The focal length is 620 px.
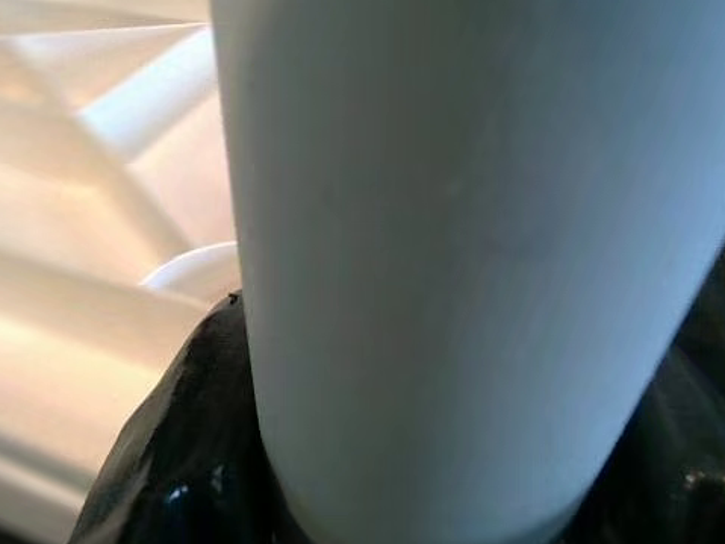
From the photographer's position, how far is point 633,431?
6.0cm

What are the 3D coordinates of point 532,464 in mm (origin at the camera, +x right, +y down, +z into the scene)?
(15, 17, 55)

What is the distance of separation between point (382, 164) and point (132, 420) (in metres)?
0.040

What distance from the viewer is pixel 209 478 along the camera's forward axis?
5.8 cm

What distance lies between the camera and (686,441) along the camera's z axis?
2.29 inches

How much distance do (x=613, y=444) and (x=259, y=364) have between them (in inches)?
1.38

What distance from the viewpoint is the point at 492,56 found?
0.042m

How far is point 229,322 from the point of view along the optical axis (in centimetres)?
7.3

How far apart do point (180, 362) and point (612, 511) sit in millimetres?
47

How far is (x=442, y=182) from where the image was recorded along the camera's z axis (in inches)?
1.88

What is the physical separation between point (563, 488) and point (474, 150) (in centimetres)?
3.3

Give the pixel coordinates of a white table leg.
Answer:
[504, 175]

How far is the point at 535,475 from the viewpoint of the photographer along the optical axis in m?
0.056

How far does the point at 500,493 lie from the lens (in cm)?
5.6

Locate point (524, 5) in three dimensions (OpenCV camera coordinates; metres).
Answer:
(0.011, -0.018, 0.041)
